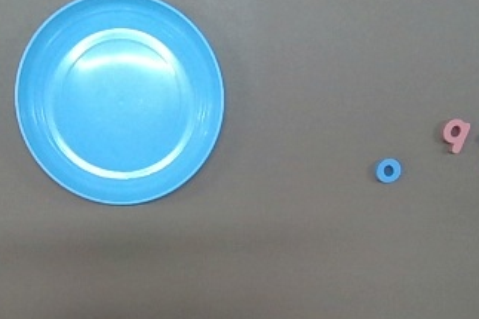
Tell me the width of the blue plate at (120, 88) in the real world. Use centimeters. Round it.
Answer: I'd put it at 20 centimeters.
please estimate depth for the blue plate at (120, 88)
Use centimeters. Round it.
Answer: Depth: 56 centimeters.
